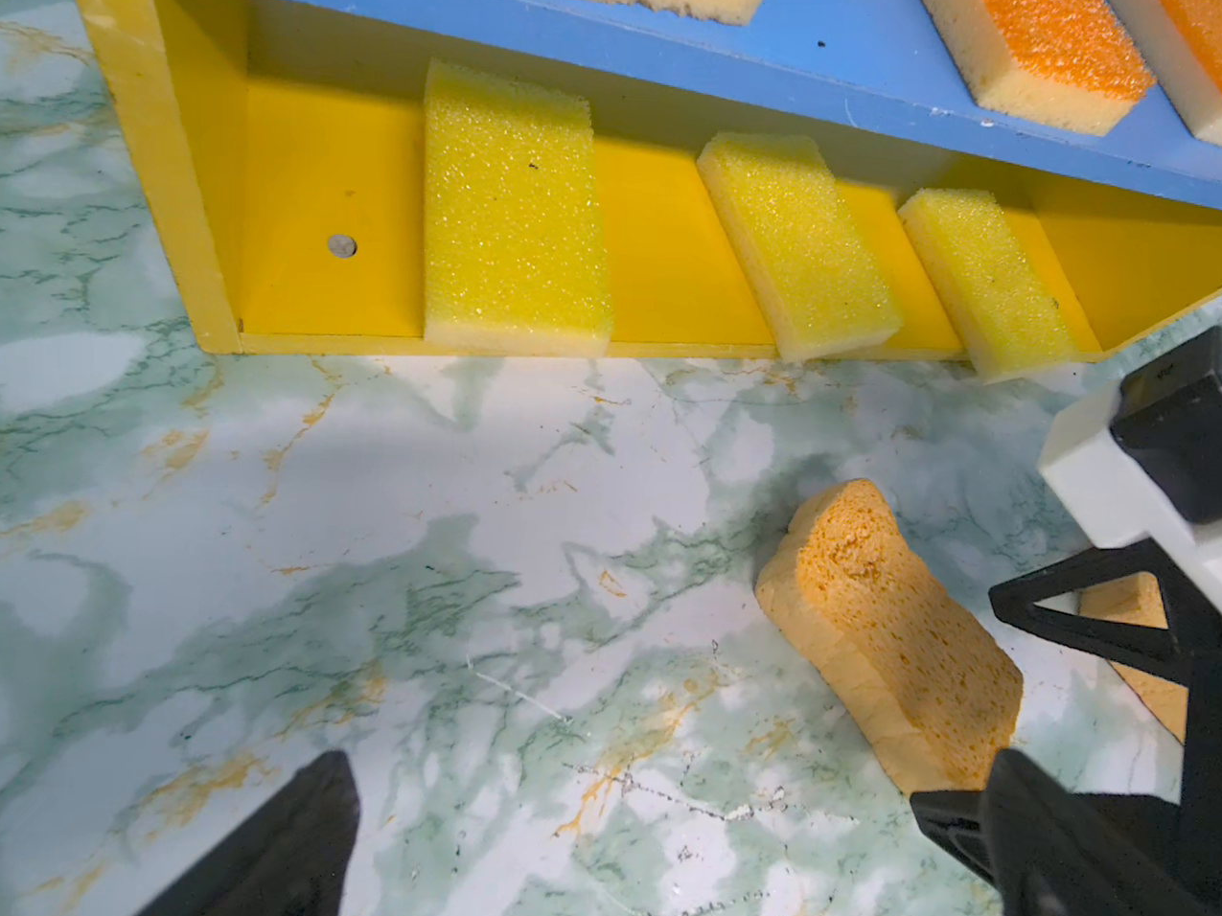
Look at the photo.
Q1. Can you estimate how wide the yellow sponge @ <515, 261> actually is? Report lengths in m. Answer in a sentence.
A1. To fit around the yellow sponge @ <515, 261>, the fingers should spread 0.069 m.

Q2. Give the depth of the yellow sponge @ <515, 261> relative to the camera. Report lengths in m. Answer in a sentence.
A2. Along the camera's viewing axis, the yellow sponge @ <515, 261> is 0.245 m out.

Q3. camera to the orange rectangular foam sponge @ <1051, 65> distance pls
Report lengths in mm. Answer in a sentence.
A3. The orange rectangular foam sponge @ <1051, 65> has a depth from the camera of 197 mm.

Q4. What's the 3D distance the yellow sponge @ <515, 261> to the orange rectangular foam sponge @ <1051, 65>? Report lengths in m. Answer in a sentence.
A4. The yellow sponge @ <515, 261> and the orange rectangular foam sponge @ <1051, 65> sit about 0.186 m from each other.

